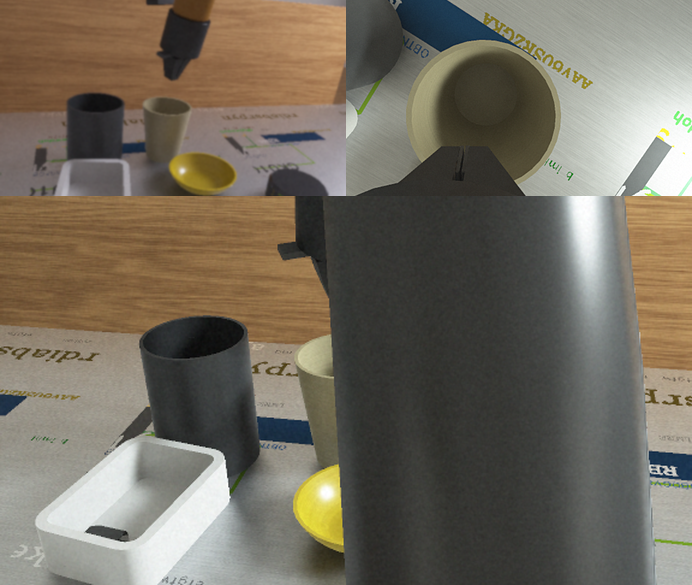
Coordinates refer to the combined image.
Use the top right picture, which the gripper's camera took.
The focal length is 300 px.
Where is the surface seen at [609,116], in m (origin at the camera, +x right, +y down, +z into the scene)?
(0.079, 0.016, 0.268)

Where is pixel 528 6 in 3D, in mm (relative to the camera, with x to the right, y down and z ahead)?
(8, -77, 246)

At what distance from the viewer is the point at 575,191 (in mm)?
275

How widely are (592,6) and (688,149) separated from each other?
0.155 meters

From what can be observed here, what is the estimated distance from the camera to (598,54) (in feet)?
0.848

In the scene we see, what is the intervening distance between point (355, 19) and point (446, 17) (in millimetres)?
95

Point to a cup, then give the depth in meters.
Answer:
[486, 105], 0.251 meters

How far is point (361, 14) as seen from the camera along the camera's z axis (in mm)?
162

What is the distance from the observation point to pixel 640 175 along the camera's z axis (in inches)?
11.00

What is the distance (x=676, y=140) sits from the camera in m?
0.278

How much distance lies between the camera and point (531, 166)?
0.559 ft

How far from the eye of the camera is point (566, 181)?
0.273m

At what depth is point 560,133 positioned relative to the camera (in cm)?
26.6

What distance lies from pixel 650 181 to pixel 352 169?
26.5 centimetres
